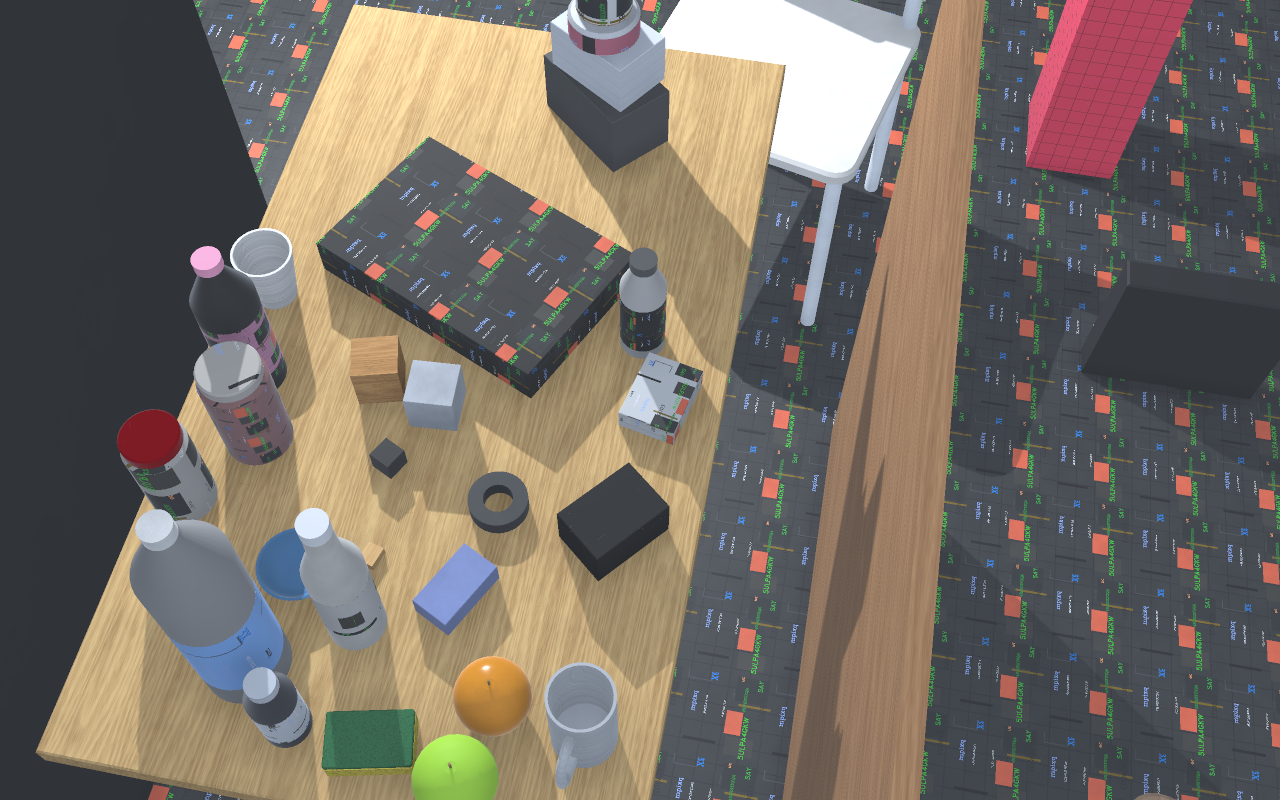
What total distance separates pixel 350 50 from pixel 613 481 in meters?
0.764

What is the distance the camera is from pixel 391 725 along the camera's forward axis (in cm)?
129.2

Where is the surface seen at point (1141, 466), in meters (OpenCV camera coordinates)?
(0.942, 0.125, 2.536)

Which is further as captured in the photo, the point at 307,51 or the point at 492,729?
the point at 307,51

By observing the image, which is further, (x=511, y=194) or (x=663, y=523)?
(x=511, y=194)

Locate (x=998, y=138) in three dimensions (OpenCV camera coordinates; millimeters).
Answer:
(785, -572, 2956)

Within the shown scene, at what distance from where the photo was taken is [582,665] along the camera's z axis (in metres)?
1.239

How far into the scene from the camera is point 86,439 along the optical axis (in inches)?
71.35

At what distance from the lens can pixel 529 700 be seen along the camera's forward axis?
1293 mm

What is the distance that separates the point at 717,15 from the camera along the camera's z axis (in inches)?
98.38

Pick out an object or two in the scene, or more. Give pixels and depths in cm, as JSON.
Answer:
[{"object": "jar", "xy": [243, 402], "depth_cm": 136.3}, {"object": "bottle", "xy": [339, 583], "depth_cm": 123.7}]

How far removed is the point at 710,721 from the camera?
2.279 meters

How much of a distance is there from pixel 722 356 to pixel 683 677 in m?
0.935

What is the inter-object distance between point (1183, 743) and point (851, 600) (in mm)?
1049

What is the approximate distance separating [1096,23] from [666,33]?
81.9 cm

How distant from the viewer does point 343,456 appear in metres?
1.477

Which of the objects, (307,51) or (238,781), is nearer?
(238,781)

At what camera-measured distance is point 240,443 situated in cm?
142.3
